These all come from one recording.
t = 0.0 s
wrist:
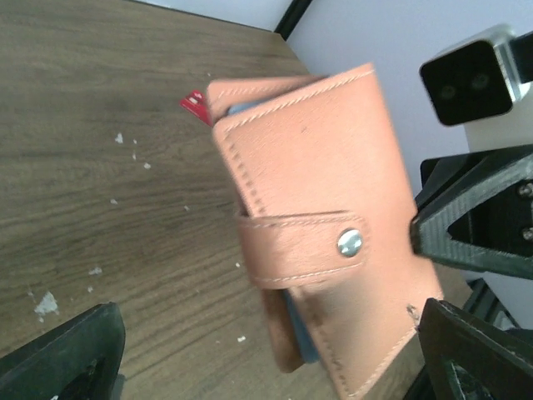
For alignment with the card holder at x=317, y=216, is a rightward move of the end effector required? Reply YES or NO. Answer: YES.
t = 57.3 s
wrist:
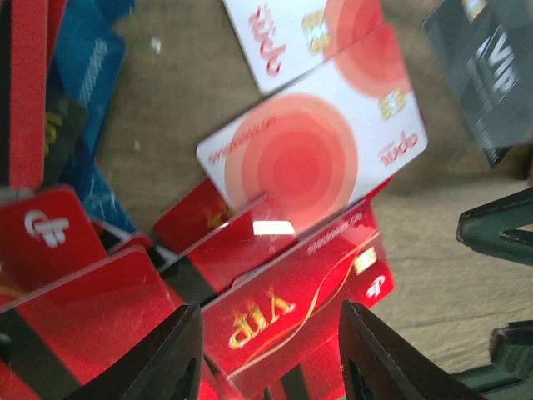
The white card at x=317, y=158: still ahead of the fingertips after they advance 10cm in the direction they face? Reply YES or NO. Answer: NO.
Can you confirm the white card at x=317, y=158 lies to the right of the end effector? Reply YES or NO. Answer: YES.
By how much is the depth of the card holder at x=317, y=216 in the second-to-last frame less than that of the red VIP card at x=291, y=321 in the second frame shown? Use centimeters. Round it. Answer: 3
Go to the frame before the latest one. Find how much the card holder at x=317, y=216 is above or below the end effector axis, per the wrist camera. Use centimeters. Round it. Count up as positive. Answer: 2
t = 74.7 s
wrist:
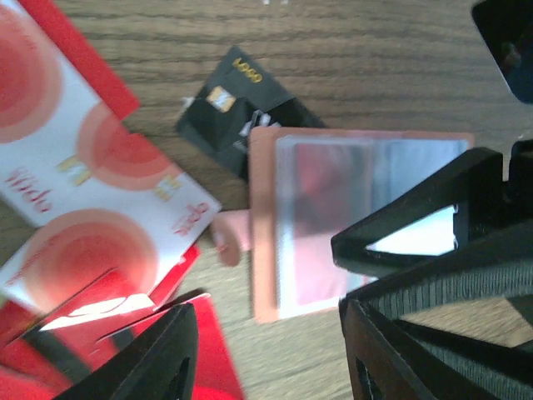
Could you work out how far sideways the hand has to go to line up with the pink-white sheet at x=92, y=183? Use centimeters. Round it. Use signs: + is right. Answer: -8
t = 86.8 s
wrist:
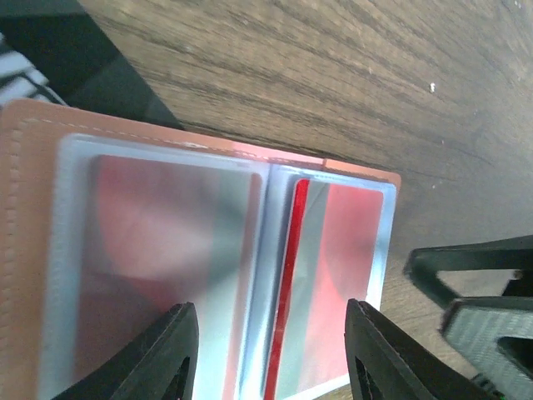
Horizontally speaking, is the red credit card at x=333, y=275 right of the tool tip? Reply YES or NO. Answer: YES.
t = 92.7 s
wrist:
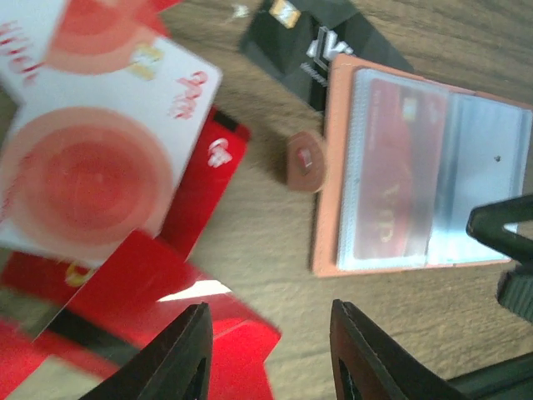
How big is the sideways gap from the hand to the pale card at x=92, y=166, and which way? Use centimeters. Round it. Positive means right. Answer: -6
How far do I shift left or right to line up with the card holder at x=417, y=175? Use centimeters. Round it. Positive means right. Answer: 8
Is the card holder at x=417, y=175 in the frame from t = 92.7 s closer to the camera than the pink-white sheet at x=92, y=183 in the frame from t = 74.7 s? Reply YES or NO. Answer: NO.
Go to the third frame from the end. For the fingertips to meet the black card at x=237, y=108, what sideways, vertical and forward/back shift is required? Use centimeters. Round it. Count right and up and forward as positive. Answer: [-2, 5, 10]
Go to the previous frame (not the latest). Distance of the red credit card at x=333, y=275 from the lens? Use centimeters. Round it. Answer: 13
